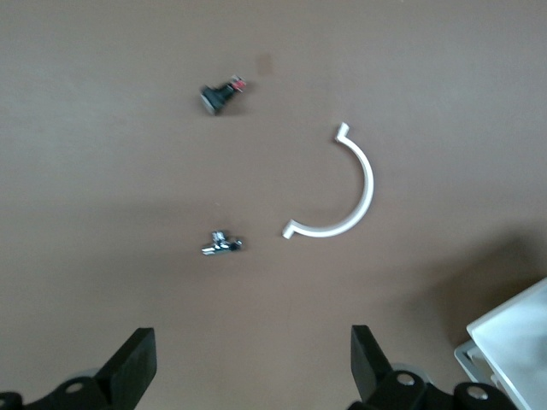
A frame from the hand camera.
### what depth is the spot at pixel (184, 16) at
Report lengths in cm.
47.8

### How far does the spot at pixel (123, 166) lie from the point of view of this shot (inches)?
20.5

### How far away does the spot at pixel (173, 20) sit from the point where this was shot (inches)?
18.9

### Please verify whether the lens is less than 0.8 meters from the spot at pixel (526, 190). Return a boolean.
True

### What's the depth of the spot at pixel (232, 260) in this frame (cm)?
54.7

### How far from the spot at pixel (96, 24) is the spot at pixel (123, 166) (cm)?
20.9

